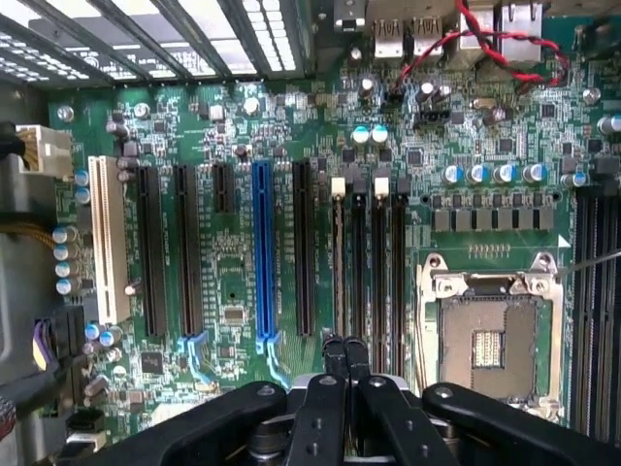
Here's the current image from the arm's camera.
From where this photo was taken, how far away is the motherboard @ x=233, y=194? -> 19.9 cm
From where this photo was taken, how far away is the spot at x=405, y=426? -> 8.3 cm
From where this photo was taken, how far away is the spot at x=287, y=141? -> 19.9 cm
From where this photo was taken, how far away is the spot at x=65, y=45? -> 15.2 cm
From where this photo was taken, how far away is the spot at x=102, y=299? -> 19.5 cm
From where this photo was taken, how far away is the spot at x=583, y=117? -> 19.1 cm
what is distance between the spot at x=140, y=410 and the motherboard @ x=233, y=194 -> 13.3 cm
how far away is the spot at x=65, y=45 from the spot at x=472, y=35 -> 16.9 cm
